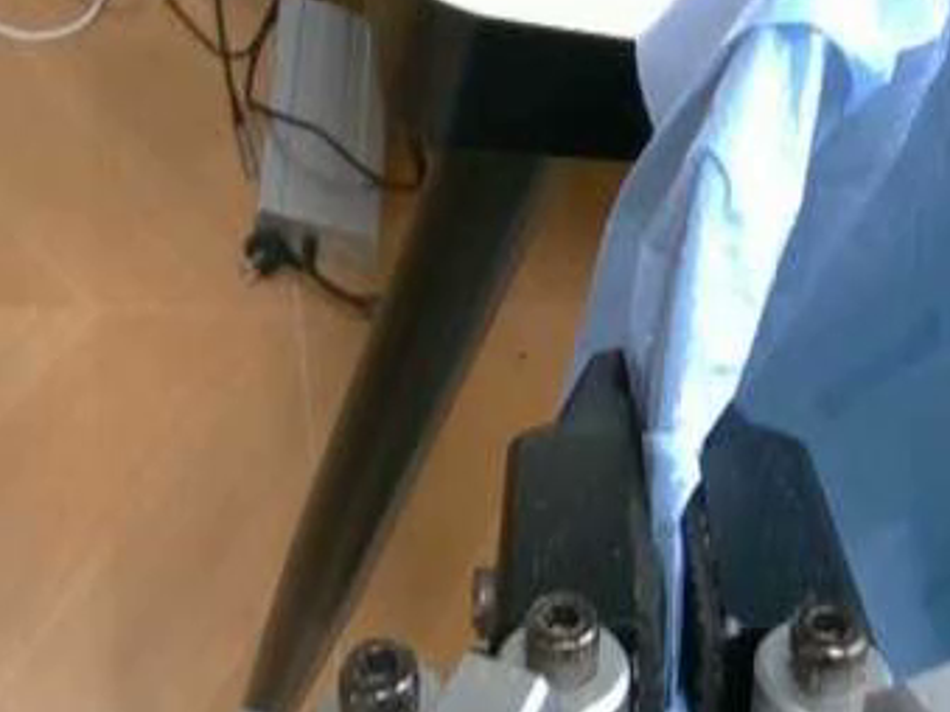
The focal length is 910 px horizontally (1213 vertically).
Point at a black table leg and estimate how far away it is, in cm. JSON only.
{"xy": [472, 220], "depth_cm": 34.6}
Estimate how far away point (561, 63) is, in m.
0.214
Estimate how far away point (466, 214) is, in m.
0.345
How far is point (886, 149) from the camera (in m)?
0.174
